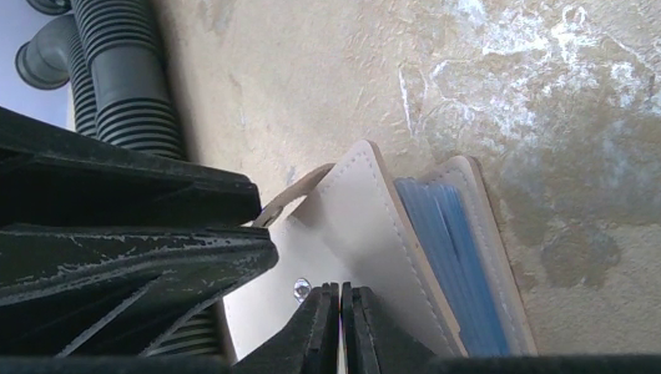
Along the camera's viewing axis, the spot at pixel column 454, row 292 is 14.1 centimetres out.
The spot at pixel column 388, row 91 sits 17.9 centimetres from the camera.
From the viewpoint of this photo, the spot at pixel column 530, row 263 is 13.6 centimetres away.
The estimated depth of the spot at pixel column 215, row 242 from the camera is 14.3 centimetres.
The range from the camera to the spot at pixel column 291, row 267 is 18.2 centimetres.
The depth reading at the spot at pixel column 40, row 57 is 50.7 centimetres.
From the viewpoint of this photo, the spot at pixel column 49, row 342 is 12.6 centimetres away.
